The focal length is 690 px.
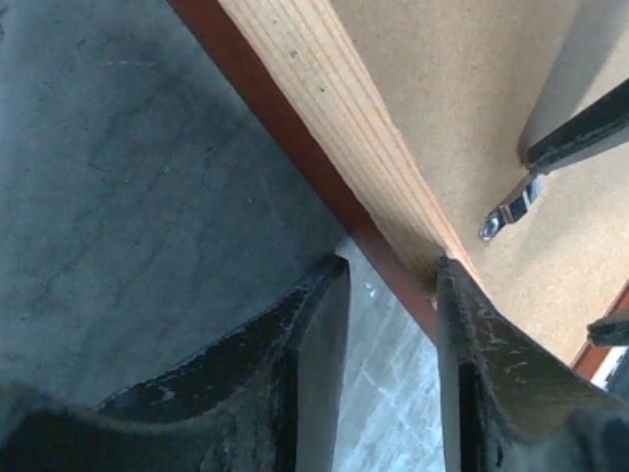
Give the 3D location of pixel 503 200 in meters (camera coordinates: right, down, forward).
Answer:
(0.049, -0.009, 0.172)

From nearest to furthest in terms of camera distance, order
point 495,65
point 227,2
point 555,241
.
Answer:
1. point 227,2
2. point 495,65
3. point 555,241

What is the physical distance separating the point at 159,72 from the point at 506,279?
122mm

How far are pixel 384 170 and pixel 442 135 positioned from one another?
0.100 ft

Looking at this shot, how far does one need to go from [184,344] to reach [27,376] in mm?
28

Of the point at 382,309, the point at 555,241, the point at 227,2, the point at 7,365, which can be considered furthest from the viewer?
the point at 555,241

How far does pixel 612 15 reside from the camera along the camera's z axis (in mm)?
171

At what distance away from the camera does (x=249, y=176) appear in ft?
0.42

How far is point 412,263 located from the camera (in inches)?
5.46

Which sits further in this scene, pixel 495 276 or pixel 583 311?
pixel 583 311

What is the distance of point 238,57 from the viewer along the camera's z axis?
0.338 feet

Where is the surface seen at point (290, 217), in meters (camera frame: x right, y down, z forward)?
(-0.004, -0.004, 0.138)

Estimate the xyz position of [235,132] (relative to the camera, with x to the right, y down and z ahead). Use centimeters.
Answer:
(-1.3, -1.8, 12.1)

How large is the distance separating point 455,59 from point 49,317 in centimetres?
8.8

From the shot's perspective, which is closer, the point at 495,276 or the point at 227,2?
the point at 227,2

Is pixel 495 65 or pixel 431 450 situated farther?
pixel 431 450

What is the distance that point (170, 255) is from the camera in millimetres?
123

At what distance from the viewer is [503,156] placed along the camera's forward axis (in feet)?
0.54

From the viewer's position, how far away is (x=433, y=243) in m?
0.14

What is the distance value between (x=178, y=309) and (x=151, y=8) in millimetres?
54

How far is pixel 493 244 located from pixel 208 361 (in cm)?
10.7

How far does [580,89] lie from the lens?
17.5 centimetres

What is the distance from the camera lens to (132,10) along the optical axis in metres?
0.10
